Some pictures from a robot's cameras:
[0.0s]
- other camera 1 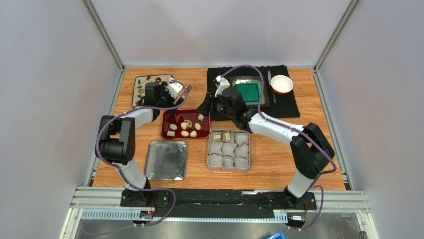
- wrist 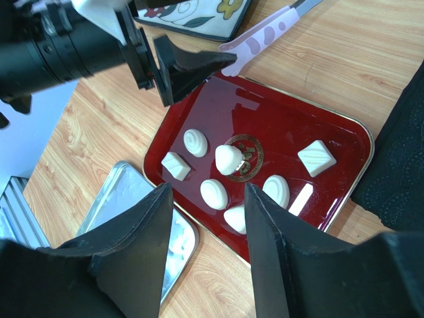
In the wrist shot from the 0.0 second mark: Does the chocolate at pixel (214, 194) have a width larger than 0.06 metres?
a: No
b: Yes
a: No
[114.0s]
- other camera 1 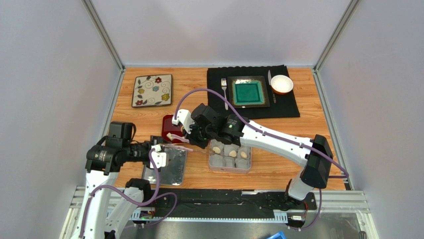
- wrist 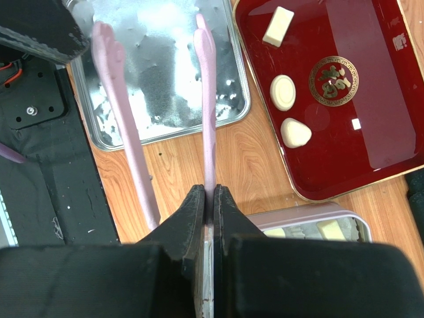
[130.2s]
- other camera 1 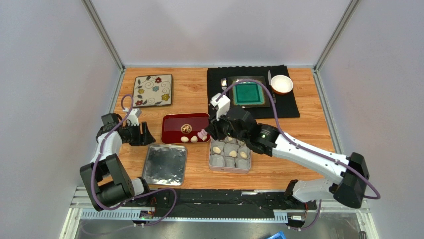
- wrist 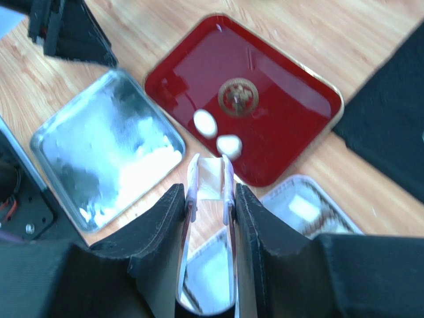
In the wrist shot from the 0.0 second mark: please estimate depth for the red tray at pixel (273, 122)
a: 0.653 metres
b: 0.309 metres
b: 0.309 metres
